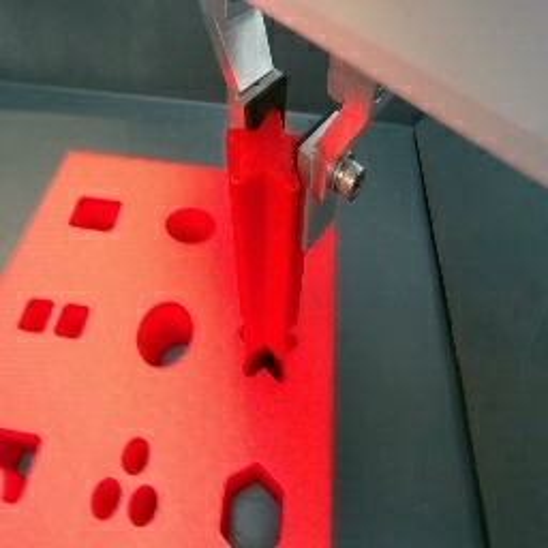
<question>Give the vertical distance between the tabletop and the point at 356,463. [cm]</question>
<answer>Around 0.0 cm</answer>
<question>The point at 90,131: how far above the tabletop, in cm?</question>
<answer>Around 0.0 cm</answer>
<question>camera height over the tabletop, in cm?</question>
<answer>Around 24.9 cm</answer>
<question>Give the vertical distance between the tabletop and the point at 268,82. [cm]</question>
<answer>Around 17.4 cm</answer>
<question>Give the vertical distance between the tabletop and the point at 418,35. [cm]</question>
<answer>Around 21.6 cm</answer>
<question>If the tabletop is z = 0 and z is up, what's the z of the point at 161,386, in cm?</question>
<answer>Around 5.3 cm</answer>
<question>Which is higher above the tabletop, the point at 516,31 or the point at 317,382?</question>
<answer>The point at 516,31</answer>
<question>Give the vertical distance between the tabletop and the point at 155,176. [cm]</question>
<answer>Around 5.3 cm</answer>
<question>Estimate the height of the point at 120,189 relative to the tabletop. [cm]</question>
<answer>Around 5.2 cm</answer>
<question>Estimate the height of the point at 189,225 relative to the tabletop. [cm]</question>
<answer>Around 4.0 cm</answer>
